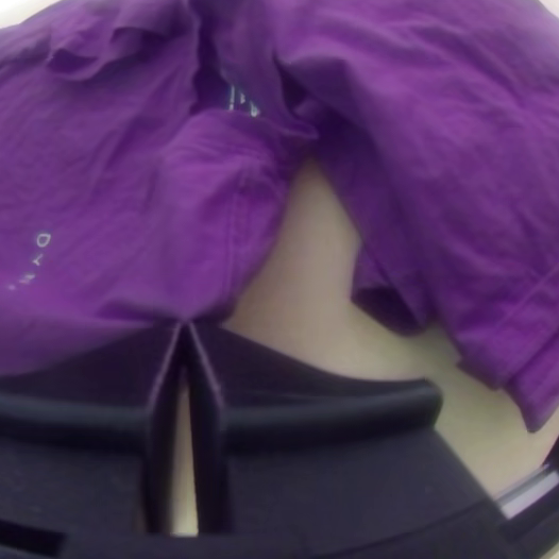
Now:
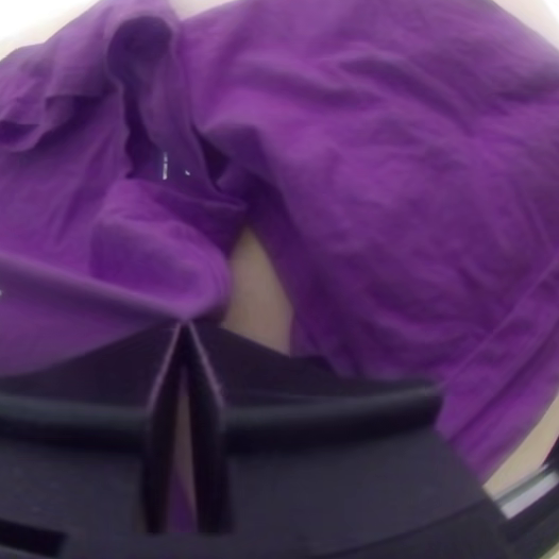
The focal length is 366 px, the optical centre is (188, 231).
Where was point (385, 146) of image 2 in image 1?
[453, 99]
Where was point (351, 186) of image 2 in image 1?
[427, 123]
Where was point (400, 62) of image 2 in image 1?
[463, 35]
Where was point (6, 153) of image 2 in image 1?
[60, 83]
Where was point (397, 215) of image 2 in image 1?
[467, 155]
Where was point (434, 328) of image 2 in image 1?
[499, 263]
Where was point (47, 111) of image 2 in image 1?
[112, 43]
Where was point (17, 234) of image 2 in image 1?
[64, 159]
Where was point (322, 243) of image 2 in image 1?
[403, 168]
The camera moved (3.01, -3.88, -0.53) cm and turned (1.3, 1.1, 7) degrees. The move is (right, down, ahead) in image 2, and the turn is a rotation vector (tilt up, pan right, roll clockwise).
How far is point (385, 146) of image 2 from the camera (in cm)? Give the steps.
Match in image 1: (453, 99)
Lens distortion: too large to triangulate
Estimated depth ≈ 14.7 cm
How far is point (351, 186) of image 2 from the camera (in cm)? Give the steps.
Match in image 1: (427, 123)
Lens distortion: too large to triangulate
Estimated depth ≈ 14.1 cm
